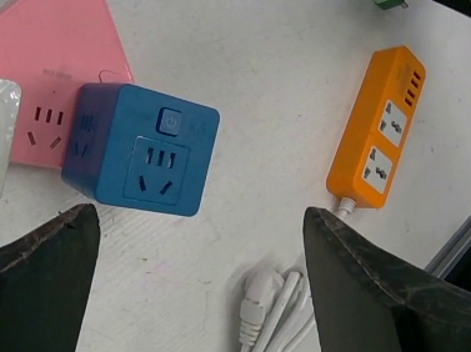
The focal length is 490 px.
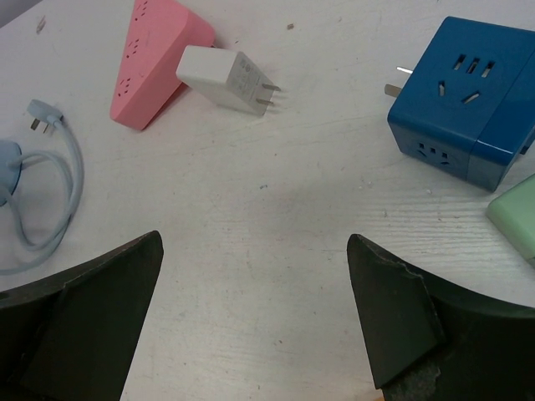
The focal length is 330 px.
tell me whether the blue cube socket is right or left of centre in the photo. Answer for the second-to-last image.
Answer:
left
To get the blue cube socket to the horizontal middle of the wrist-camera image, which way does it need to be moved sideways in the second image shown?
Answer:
left
